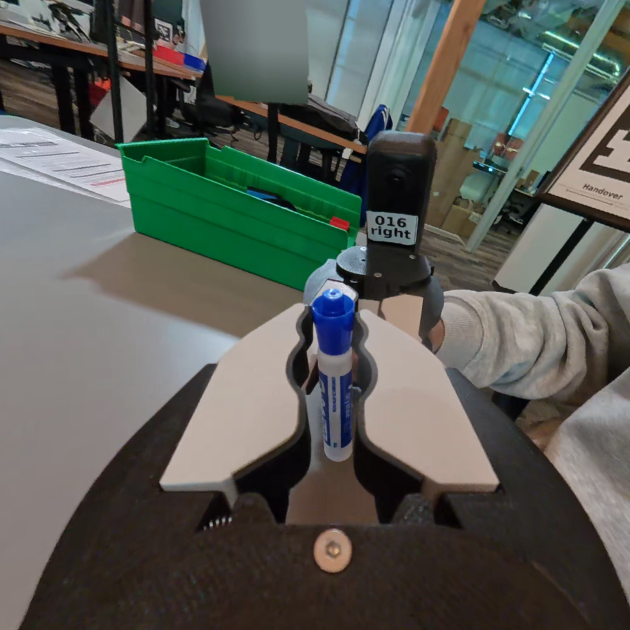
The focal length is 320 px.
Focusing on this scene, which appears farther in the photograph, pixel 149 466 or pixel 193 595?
pixel 149 466

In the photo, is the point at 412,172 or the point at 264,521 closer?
the point at 264,521

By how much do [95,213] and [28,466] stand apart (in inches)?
14.77

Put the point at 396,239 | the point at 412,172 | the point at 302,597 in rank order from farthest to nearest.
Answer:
the point at 396,239 → the point at 412,172 → the point at 302,597

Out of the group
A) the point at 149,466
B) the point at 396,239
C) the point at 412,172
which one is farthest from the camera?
the point at 396,239

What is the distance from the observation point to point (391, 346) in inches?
3.91

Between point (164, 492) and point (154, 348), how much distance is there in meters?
0.252

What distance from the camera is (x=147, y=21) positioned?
1193 mm

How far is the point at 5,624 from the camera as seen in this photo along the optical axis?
14.0 cm

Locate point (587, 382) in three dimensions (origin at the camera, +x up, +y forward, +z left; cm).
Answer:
(-7.7, 33.7, -31.1)

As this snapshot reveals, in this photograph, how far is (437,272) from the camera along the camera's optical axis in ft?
9.651

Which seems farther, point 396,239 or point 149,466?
point 396,239

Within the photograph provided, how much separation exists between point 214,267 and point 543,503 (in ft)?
1.399

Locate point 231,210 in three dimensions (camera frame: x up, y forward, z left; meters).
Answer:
(0.123, 0.400, 0.095)

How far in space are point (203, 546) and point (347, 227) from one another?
53.2cm

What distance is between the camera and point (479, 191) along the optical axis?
4.654 m

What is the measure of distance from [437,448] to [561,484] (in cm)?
2.4

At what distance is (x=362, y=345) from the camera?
3.98 inches

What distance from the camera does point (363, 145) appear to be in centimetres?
164.2

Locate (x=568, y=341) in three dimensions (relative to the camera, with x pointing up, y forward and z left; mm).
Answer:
(-30, 332, -282)

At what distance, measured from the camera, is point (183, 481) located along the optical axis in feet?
0.212

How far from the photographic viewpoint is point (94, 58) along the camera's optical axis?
2379mm

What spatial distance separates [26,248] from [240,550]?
17.03 inches
